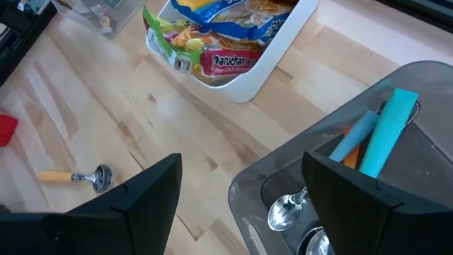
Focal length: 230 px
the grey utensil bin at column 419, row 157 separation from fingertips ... 21 centimetres
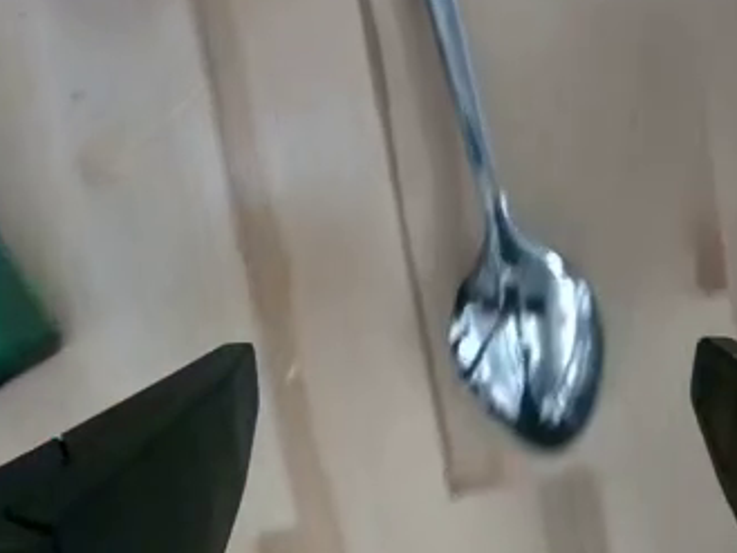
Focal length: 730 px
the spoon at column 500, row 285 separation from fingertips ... 9 centimetres
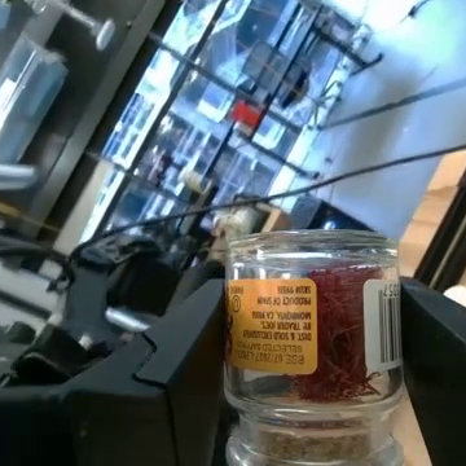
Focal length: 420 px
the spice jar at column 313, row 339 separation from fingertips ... 3 centimetres
